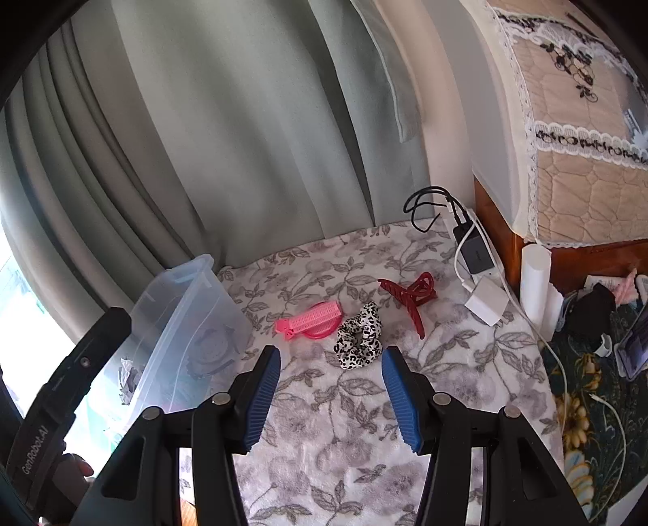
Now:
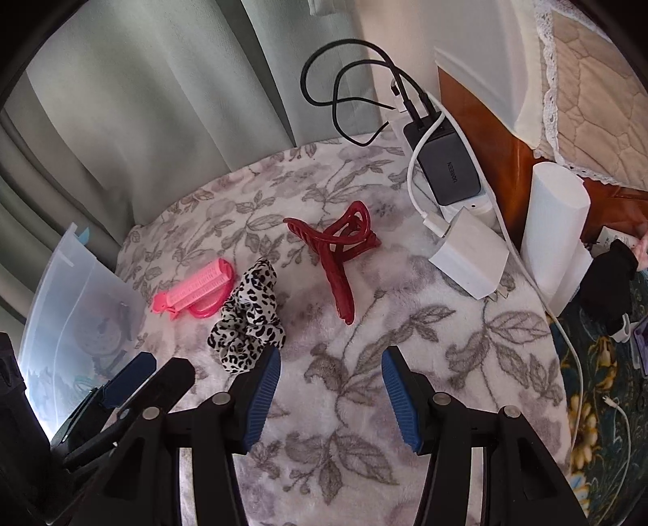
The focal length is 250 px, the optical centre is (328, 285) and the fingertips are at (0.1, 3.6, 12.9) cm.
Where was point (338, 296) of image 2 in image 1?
[417, 325]
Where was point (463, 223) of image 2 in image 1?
[483, 284]
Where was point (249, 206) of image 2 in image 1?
[345, 267]
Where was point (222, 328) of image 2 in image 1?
[345, 340]
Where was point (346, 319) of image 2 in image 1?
[421, 337]
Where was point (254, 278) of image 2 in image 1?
[373, 311]
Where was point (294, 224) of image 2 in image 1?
[387, 283]
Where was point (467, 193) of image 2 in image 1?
[486, 266]
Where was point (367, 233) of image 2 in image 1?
[431, 290]
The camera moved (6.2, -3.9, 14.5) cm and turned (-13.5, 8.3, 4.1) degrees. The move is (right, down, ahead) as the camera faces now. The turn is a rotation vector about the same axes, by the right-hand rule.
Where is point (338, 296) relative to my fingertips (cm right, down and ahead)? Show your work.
Match in image 1: (417, 325)
Lens distortion: too large to triangulate
Depth by eye ~ 17.3 cm
Right of the camera = (x - centre x) * depth / focal length = (338 - 328) * 17.3 / 250 = 0.7 cm
Down from the camera = (y - centre y) * depth / focal length = (296 - 285) * 17.3 / 250 = 0.8 cm
From the fingertips = (right, down, depth) - fingertips = (0.7, 0.8, 17.3) - (0.1, 3.6, 12.9) = (0.6, -2.8, 4.4) cm
Between the fingers? no
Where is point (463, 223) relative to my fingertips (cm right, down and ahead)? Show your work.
Match in image 1: (483, 284)
Lens distortion: too large to triangulate
Depth by eye ~ 15.4 cm
Right of the camera ~ 9.6 cm
Down from the camera ~ -4.4 cm
From the fingertips = (right, down, depth) - fingertips = (9.6, -4.4, 15.4) - (0.1, 3.6, 12.9) = (9.5, -8.0, 2.5) cm
Between the fingers? no
